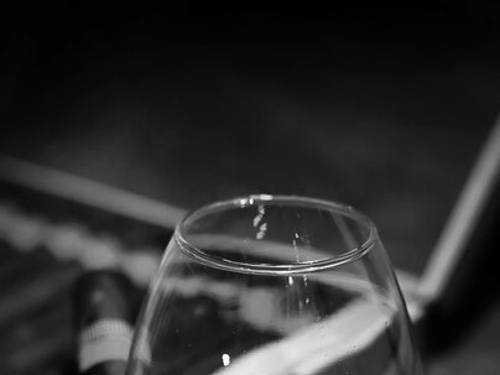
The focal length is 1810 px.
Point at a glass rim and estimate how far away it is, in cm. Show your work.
Position in the image: (282, 266)
Endpoints: (176, 237), (376, 234)
Size in pixels = √((376 - 176)² + (237 - 234)²) = 200 px
Real size ≈ 5.4 cm
Depth = focal length · real size / size in pixels = 1810 · 5.4 / 200 = 48.9 cm
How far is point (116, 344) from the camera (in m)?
0.548
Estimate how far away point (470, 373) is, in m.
0.669
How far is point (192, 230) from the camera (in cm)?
51.7
